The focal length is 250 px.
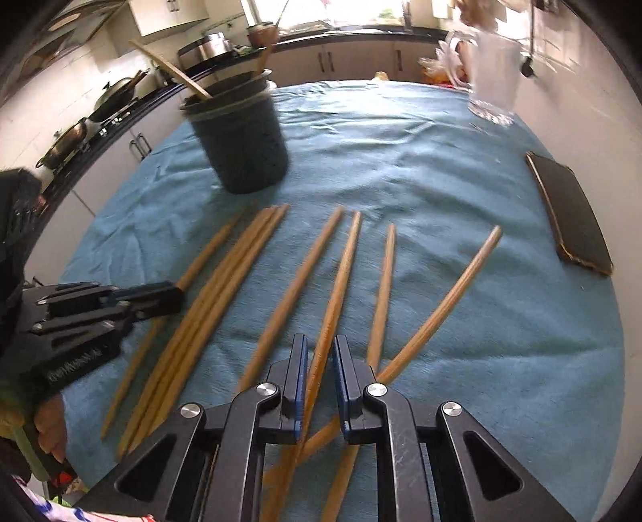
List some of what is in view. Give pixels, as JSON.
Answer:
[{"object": "dark phone", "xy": [569, 217]}]

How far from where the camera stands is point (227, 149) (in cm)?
17.4

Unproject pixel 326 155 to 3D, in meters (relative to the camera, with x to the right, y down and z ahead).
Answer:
(0.010, -0.122, 0.227)

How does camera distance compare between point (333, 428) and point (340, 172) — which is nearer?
point (333, 428)

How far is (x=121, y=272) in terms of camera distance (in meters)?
0.200

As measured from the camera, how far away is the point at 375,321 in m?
0.133

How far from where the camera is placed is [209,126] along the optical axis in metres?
0.152

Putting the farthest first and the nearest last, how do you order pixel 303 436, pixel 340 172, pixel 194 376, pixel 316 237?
1. pixel 340 172
2. pixel 316 237
3. pixel 194 376
4. pixel 303 436

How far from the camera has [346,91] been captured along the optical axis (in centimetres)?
33.7

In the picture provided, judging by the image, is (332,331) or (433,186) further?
(433,186)

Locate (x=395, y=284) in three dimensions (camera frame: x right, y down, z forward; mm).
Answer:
(48, 4, 143)

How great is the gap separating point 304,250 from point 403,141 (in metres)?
0.171

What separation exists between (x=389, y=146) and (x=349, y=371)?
224 mm

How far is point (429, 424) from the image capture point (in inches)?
2.41

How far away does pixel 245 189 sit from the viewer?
0.212m

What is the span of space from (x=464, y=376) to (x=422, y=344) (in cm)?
3.1

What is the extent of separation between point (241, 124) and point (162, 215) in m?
0.146

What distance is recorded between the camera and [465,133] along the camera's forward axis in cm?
22.3
